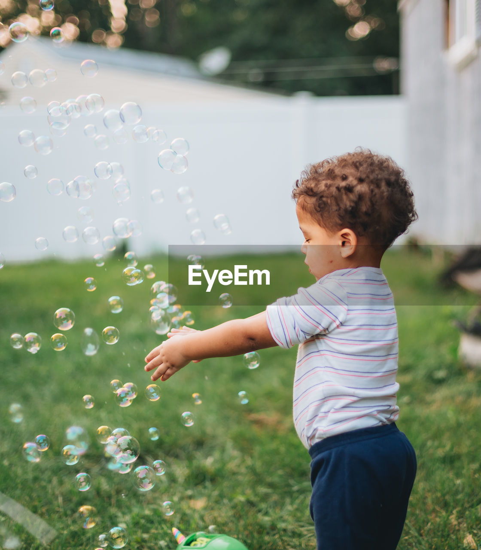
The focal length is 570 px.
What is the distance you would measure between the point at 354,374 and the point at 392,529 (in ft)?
1.39

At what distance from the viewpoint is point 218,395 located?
3.18 meters

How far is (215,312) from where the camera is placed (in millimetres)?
4938

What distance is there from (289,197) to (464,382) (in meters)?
6.35

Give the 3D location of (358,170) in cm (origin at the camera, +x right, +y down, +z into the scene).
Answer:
(27, -24, 130)

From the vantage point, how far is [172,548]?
1814 millimetres

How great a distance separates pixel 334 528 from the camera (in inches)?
50.4

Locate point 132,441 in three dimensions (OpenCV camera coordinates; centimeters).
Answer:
(-35, 53, 181)

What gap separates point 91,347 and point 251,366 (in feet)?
2.39

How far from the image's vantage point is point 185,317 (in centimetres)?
215

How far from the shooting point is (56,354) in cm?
389

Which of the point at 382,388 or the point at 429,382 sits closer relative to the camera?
the point at 382,388

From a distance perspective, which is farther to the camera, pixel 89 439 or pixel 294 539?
pixel 89 439

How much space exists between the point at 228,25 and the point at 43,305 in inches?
744

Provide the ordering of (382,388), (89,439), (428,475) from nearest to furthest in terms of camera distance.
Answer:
1. (382,388)
2. (428,475)
3. (89,439)

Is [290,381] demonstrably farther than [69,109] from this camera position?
Yes

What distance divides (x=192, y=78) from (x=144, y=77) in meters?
1.79

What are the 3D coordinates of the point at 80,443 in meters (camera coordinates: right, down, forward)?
(-0.60, 0.63, 2.15)

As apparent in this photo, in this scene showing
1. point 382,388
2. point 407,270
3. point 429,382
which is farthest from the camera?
point 407,270

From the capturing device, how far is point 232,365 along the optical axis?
375cm

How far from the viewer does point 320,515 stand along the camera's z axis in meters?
1.29

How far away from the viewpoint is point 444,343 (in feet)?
12.7

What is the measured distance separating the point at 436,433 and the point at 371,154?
163cm
